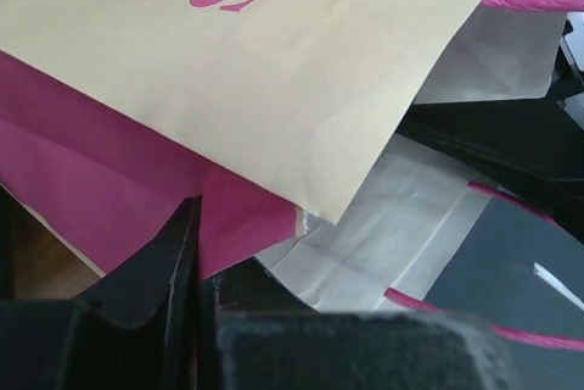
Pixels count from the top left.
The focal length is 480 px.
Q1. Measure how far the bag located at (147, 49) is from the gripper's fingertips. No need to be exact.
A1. ~5 cm

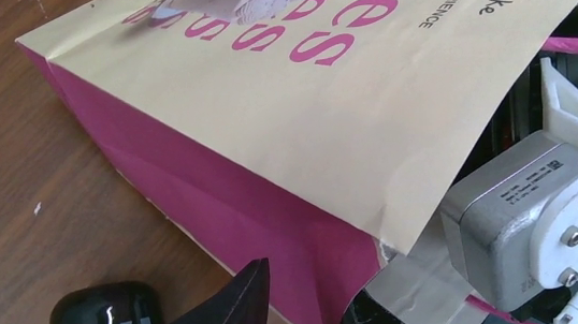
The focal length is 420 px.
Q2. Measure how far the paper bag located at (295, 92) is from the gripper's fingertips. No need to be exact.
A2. ~6 cm

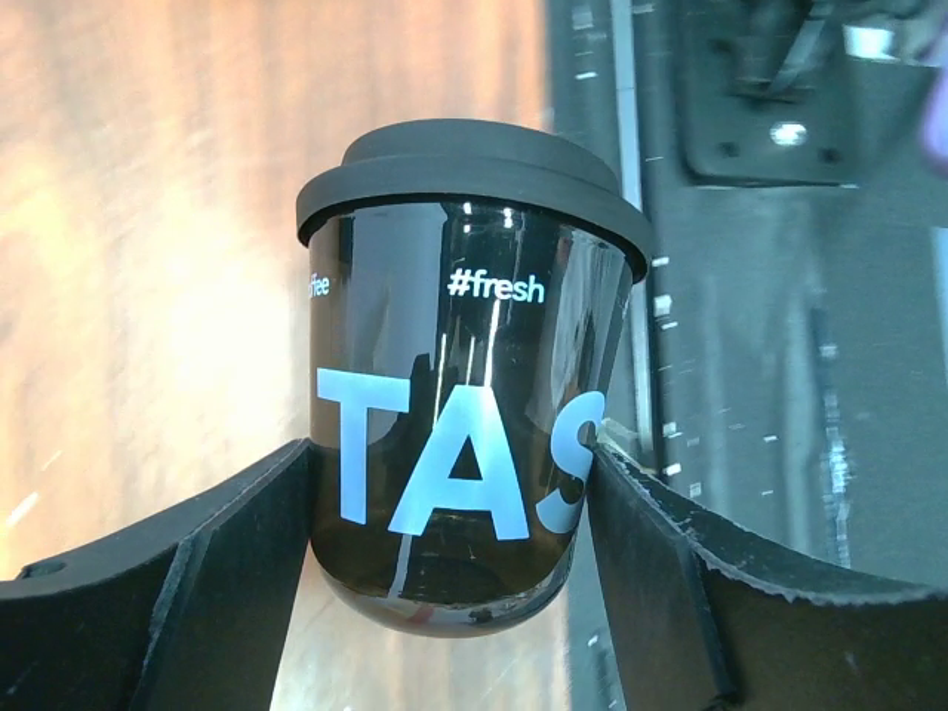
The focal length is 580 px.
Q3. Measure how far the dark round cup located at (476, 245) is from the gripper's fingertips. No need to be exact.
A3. ~6 cm

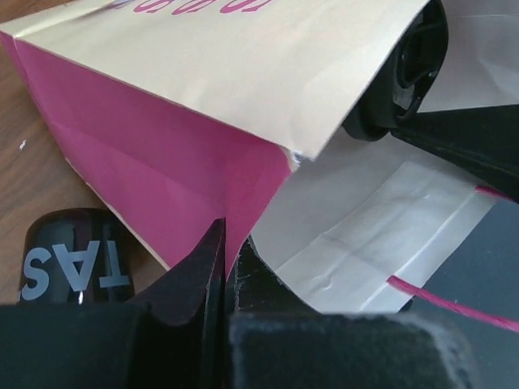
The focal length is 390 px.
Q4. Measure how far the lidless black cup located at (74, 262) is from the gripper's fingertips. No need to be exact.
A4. ~15 cm

